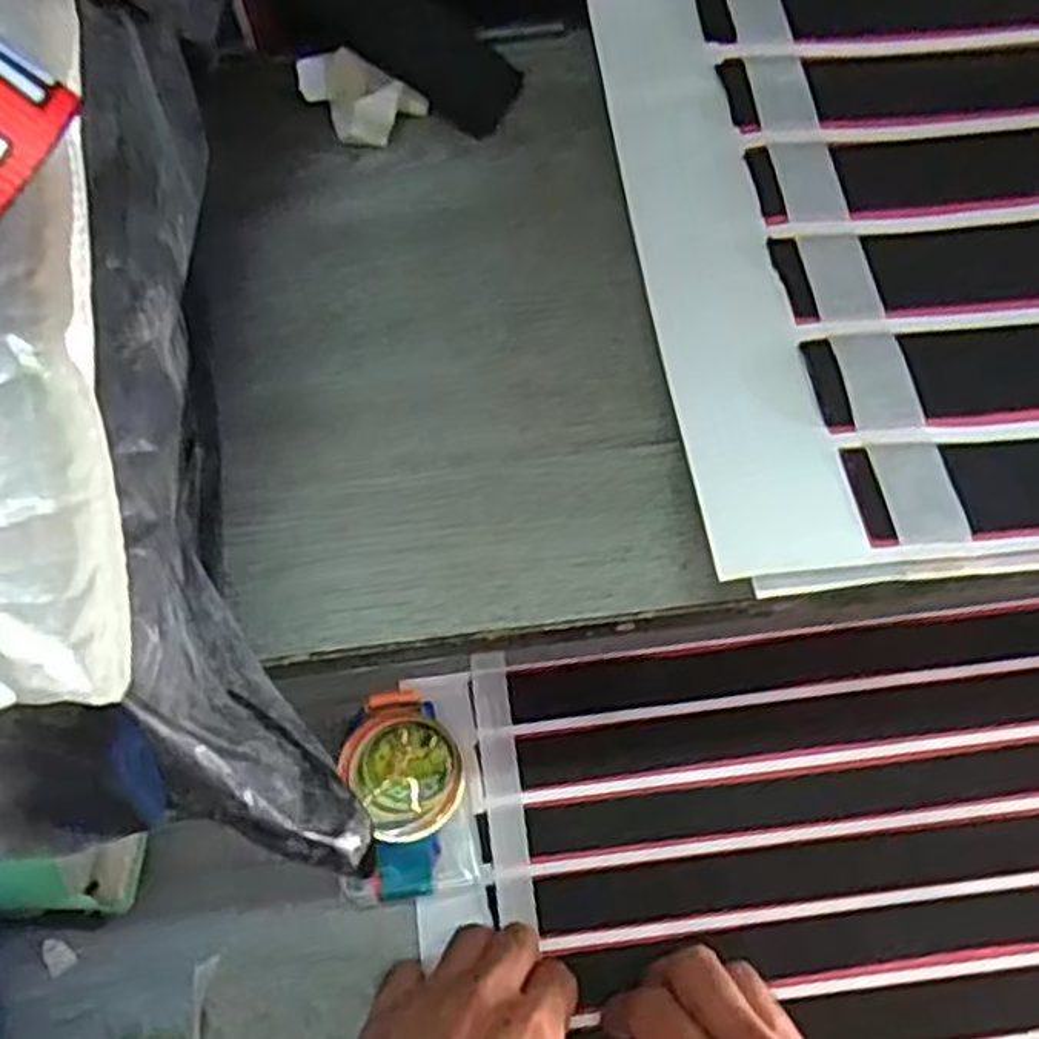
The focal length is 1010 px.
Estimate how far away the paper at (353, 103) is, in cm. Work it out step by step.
Edges: (296, 62), (428, 112)
True size ~ 4.5 cm
Apparent size = sqrt((428 - 296)**2 + (112 - 62)**2) = 141 px
Depth = focal length * true size / apparent size = 1010 * 4.5 / 141 = 32.2 cm
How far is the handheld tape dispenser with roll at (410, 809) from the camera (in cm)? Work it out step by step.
Edges: (400, 689), (404, 900)
True size ~ 10.7 cm
Apparent size = sqrt((404 - 400)**2 + (900 - 689)**2) = 211 px
Depth = focal length * true size / apparent size = 1010 * 10.7 / 211 = 51.2 cm
